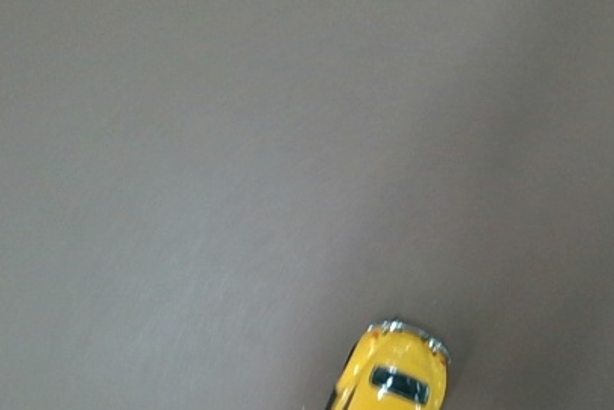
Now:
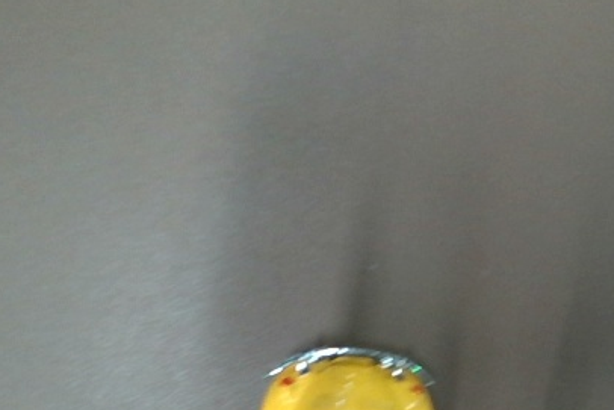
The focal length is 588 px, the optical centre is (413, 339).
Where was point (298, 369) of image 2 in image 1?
[382, 331]
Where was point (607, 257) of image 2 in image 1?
[572, 320]
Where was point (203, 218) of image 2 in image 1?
[353, 230]
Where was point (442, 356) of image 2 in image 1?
[461, 347]
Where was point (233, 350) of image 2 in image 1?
[347, 308]
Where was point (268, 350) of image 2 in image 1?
[366, 314]
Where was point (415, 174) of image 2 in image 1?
[478, 241]
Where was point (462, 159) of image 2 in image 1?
[507, 240]
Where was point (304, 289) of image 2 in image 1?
[396, 286]
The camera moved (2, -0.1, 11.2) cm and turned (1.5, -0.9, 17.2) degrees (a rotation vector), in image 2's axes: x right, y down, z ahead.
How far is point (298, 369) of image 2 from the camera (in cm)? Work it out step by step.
Match in image 1: (382, 331)
Lens distortion: small
With the camera's turn undone = (382, 331) rotated by (-1.5, 0.9, -17.2) degrees = (392, 354)
Disparity in x = 392 − 298 = 94 px
Pixels from centre = 392 − 413 = -21 px
Depth = (focal length × move right − pixels from centre × move ahead) ÷ disparity = (588 × 2 − (-21) × 11.2) ÷ 94 = (1176 − (-235.2)) ÷ 94 = 1411.2 ÷ 94 = 15.0 cm
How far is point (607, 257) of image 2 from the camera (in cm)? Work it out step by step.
Match in image 1: (572, 320)
Lens distortion: small
With the camera's turn undone = (572, 320) rotated by (-1.5, 0.9, -17.2) degrees = (571, 287)
Disparity in x = 571 − 607 = -36 px
Pixels from centre = 571 − 413 = 158 px
Depth = (focal length × move right − pixels from centre × move ahead) ÷ disparity = (588 × 2 − 158 × 11.2) ÷ (-36) = (1176 − 1769.6) ÷ (-36) = -593.6 ÷ (-36) = 16.5 cm
